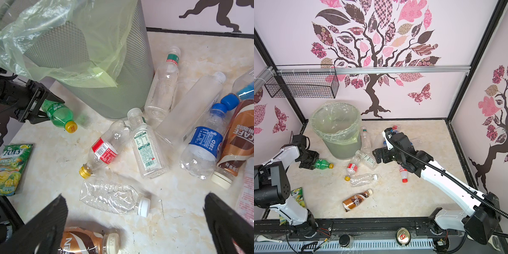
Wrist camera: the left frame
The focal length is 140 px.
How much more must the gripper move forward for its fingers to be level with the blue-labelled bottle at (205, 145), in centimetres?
15.6 centimetres.
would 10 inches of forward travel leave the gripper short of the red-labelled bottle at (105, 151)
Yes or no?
No.
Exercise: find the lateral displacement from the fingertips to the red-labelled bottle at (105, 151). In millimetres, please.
Left by 67 millimetres.
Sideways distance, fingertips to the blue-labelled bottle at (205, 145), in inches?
Right by 5.3 inches.
